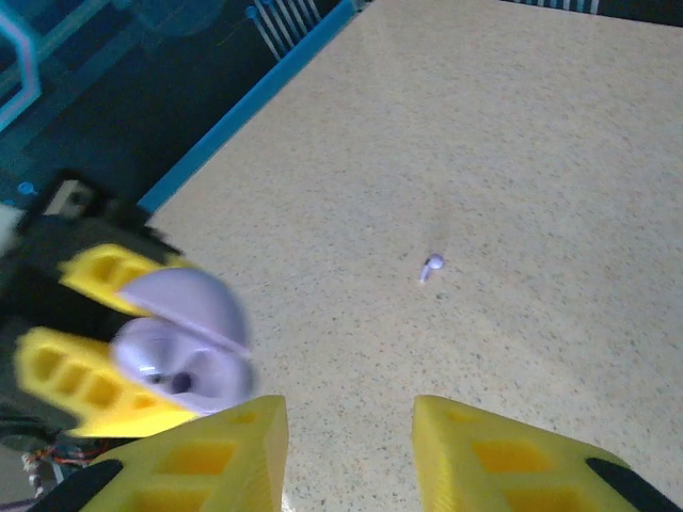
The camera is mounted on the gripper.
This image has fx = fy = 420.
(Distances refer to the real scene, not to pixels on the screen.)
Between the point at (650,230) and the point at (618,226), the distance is 2.5 cm.
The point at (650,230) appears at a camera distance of 38.1 cm.
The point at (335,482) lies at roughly 37.7 cm from the camera.
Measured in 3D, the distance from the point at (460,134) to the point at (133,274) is 45.8 cm.
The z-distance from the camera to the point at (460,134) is 51.8 cm.
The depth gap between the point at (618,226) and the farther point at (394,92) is 20.8 cm.
